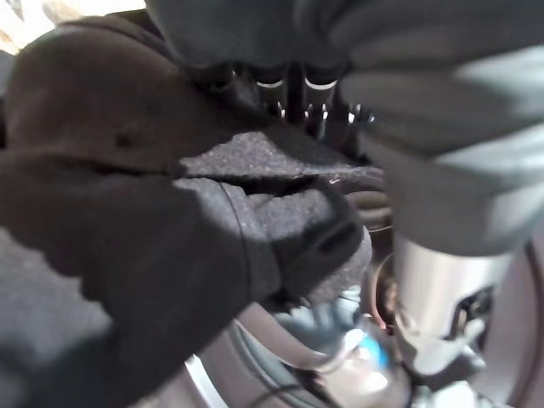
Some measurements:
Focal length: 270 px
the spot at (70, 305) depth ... 3.2 inches
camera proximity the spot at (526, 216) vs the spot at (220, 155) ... the spot at (526, 216)
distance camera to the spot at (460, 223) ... 2.5 inches
